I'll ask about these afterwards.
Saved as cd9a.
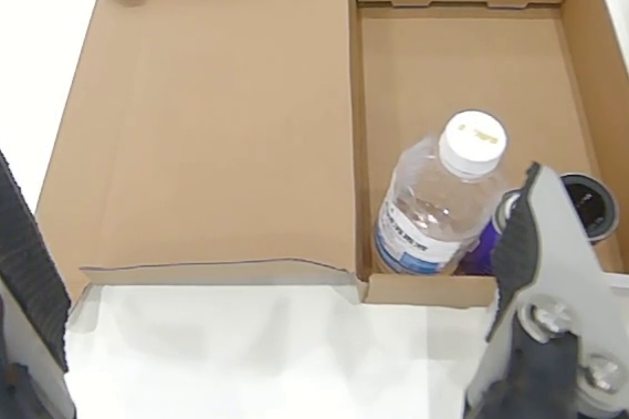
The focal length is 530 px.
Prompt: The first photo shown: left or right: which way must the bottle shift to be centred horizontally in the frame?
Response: Left.

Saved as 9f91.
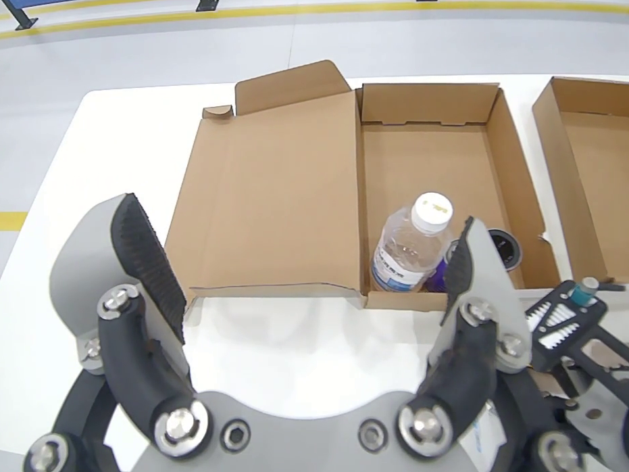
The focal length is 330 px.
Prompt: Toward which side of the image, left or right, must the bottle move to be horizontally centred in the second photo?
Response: Left.

